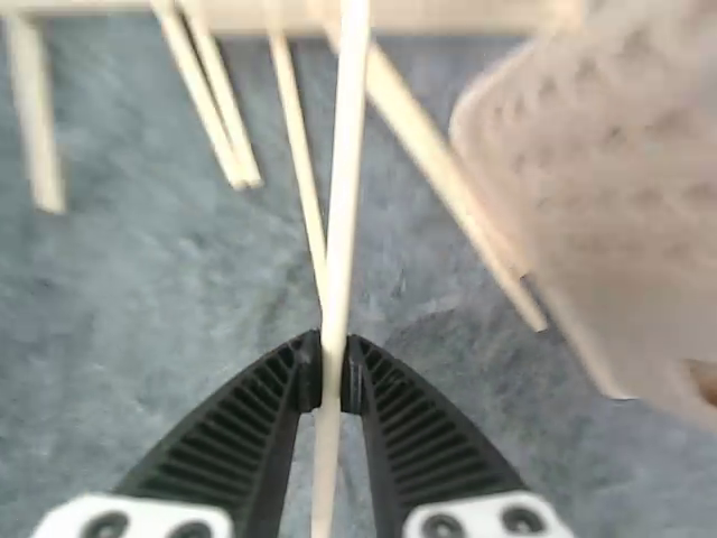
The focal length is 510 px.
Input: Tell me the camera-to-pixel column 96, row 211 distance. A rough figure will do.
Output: 19 cm
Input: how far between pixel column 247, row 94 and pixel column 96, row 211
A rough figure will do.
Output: 7 cm
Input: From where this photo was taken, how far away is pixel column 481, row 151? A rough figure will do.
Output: 19 cm
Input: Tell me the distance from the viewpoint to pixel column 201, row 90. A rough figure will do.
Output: 19 cm
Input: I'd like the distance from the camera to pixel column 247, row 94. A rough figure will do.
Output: 19 cm
